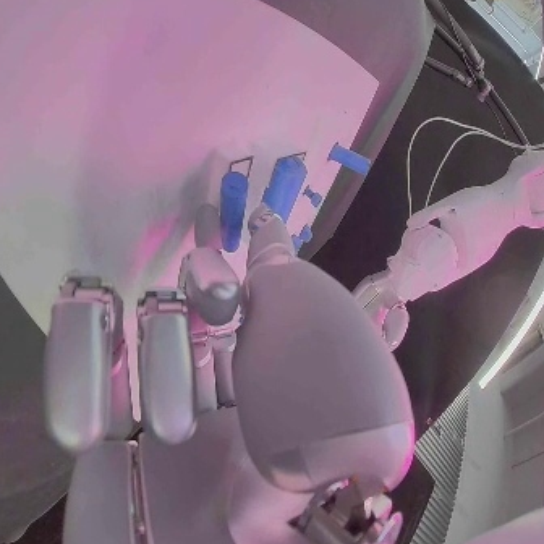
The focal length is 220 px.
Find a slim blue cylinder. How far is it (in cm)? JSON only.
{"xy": [290, 172], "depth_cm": 13.3}
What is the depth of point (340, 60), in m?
0.14
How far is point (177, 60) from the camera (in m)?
0.07
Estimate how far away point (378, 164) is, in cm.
61.3
